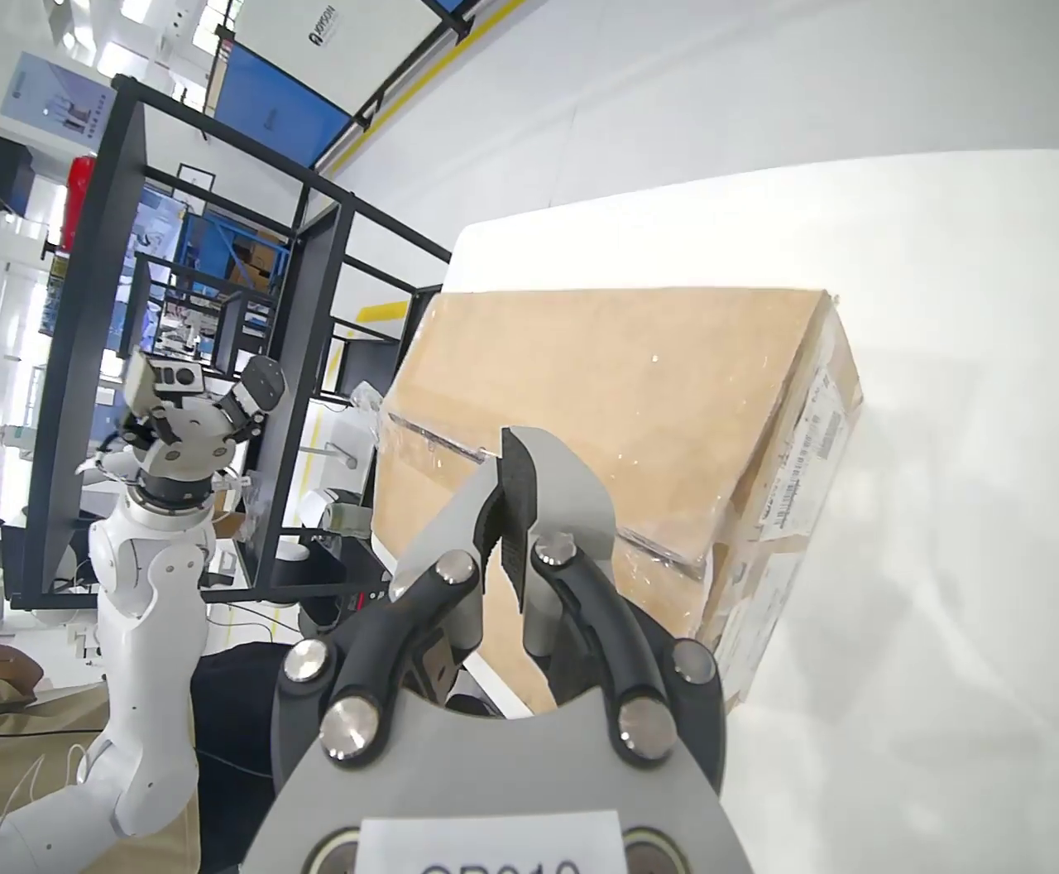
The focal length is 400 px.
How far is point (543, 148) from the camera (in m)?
1.512
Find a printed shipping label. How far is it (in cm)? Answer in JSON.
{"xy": [799, 487], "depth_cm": 20.3}
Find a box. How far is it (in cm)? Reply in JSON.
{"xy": [711, 408], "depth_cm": 16.6}
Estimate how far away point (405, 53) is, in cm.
237.5
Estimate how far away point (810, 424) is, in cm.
18.1
